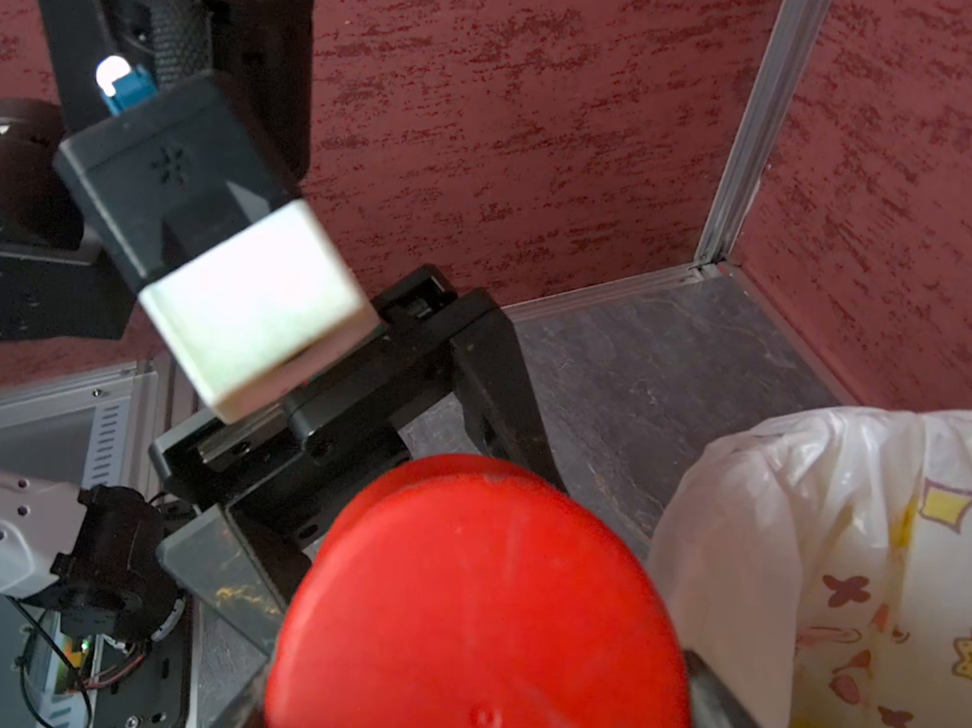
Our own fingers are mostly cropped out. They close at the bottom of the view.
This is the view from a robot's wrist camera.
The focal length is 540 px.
If the end effector travels 170 mm straight along where it's pointed, does it stop short of the white bag at (921, 582)? Return a boolean.
false
How much up-down offset separates the red cap at (477, 686) from the TCP's approach line in the tool frame in mm?
up by 18
Must the jaws be moved left so they line up with the white bag at (921, 582)? Return a boolean.
false
